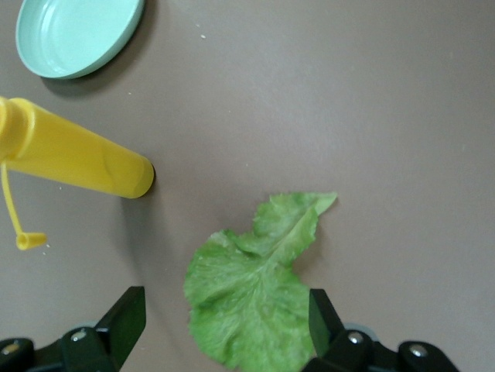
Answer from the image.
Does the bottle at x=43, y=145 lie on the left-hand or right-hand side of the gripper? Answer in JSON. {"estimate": "left"}
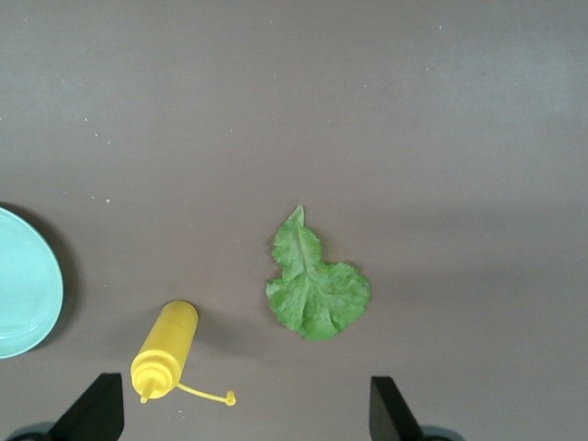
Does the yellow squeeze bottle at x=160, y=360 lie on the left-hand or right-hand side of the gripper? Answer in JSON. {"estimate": "left"}
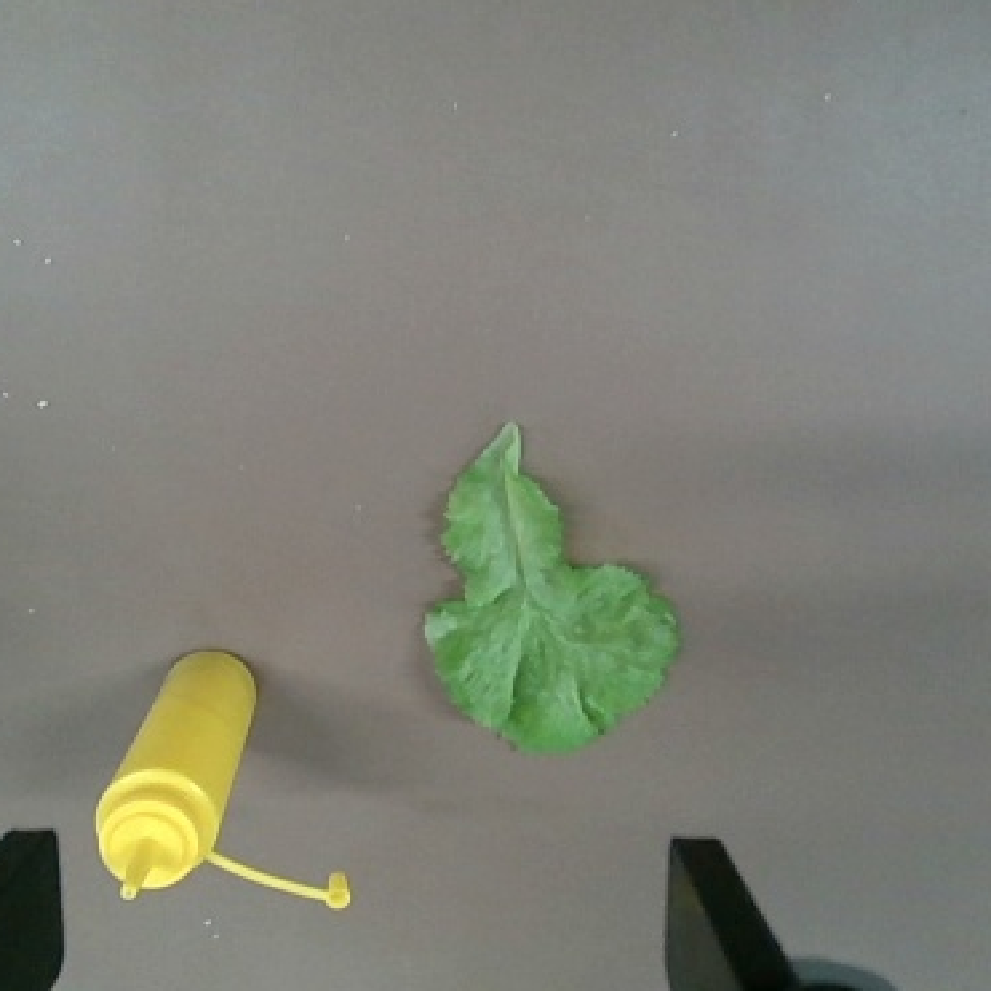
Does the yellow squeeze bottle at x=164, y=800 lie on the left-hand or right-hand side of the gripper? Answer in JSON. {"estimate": "left"}
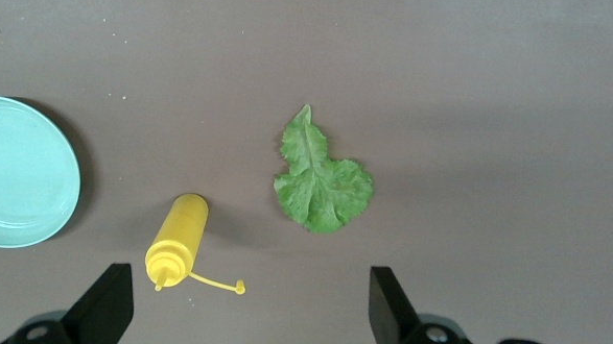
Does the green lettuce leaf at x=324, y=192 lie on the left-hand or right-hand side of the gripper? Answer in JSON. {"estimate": "right"}
